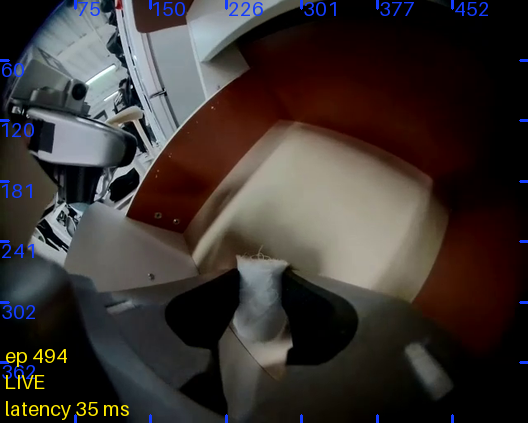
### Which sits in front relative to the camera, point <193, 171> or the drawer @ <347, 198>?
Of the two, point <193, 171> and the drawer @ <347, 198>, the one nearest the camera is the drawer @ <347, 198>.

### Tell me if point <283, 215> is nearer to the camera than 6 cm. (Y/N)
N.

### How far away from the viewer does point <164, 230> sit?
By my estimate, point <164, 230> is 16.2 cm from the camera.

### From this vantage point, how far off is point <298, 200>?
Point <298, 200> lies at roughly 12.9 cm from the camera.

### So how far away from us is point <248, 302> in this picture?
The depth at point <248, 302> is 9.6 cm.

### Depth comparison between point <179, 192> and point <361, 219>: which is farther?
Of point <179, 192> and point <361, 219>, the one farther from the camera is point <179, 192>.

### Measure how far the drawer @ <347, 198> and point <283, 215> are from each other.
distance from the drawer @ <347, 198> to point <283, 215> is roughly 6.7 cm

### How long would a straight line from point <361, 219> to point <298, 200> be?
distance from point <361, 219> to point <298, 200> is roughly 6.4 cm

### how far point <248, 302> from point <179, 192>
The 3D distance between point <248, 302> and point <179, 192> comes to 16.0 cm.

